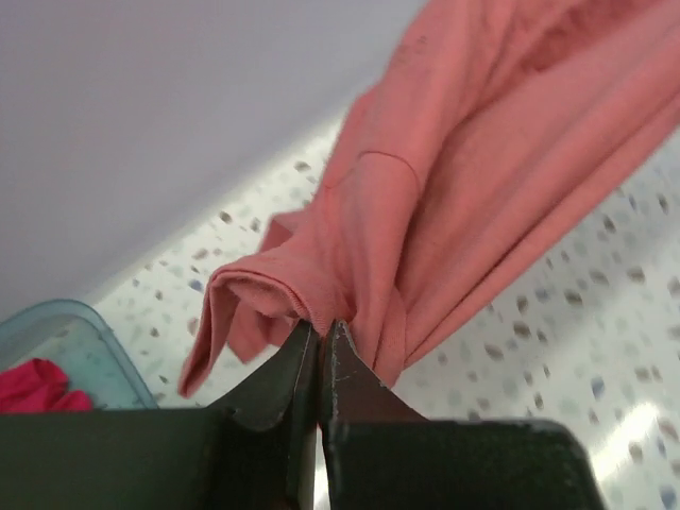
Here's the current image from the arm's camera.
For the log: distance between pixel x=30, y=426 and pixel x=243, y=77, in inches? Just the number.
20.7
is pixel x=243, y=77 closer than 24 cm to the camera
no
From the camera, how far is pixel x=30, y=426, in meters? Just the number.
0.033
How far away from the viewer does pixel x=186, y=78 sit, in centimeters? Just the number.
44.6
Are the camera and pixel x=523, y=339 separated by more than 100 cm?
no
